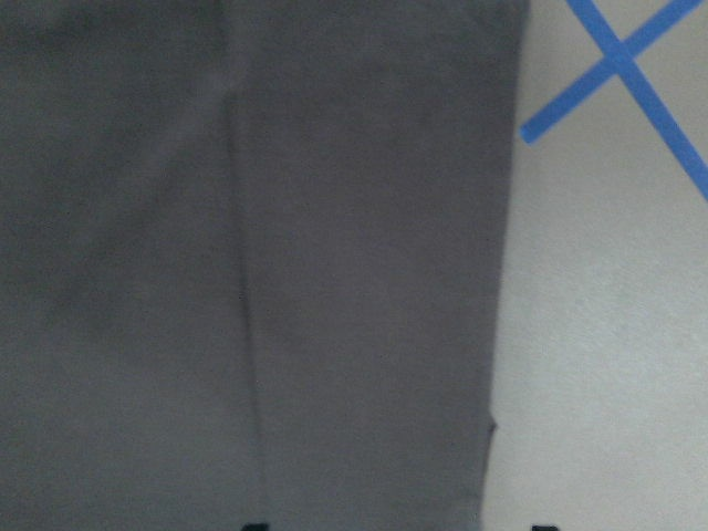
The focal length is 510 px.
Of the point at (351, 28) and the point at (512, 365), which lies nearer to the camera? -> Going with the point at (351, 28).
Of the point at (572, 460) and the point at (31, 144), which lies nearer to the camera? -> Going with the point at (31, 144).
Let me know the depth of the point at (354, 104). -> Its depth is about 24.3 centimetres.
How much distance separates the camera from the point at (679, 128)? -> I'd say 25.6 centimetres.
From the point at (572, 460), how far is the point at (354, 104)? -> Just about 23.0 centimetres.
